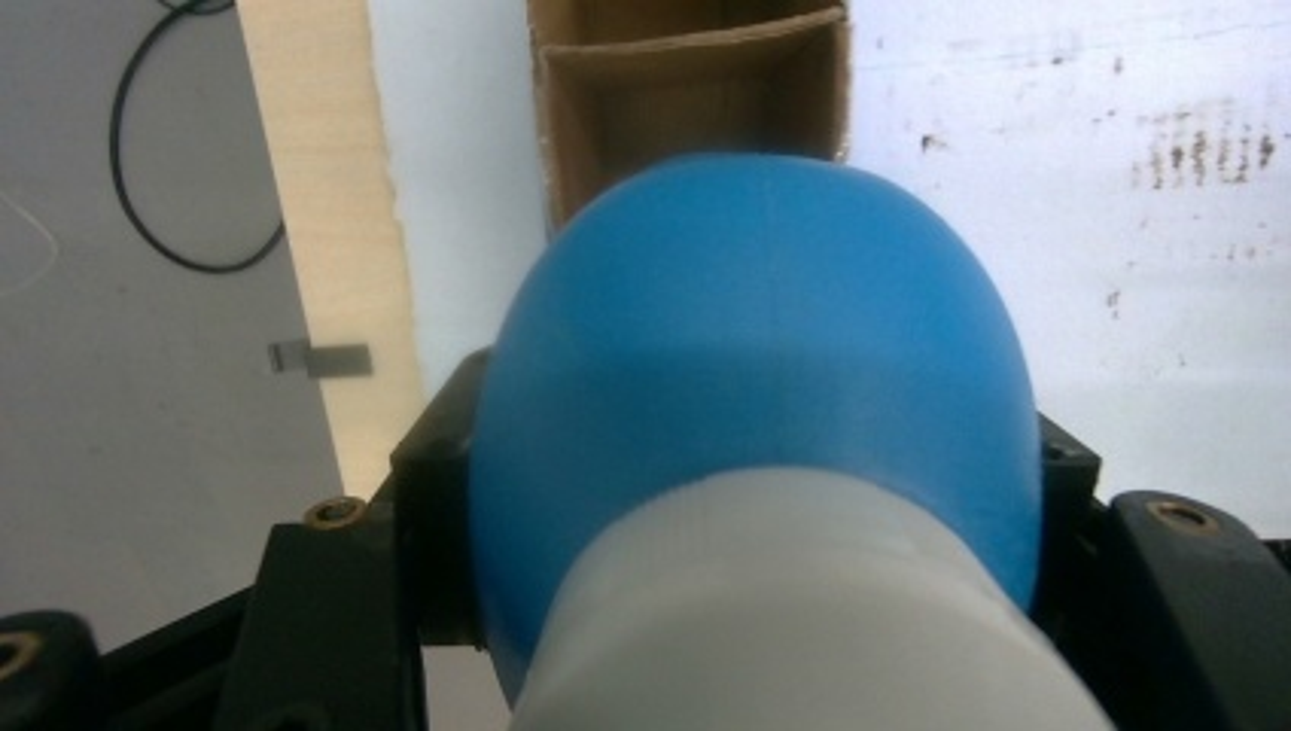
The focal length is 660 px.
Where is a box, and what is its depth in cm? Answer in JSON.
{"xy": [747, 102], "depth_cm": 36.0}
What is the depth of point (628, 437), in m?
0.067
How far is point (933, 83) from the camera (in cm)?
35.6
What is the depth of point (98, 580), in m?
1.300
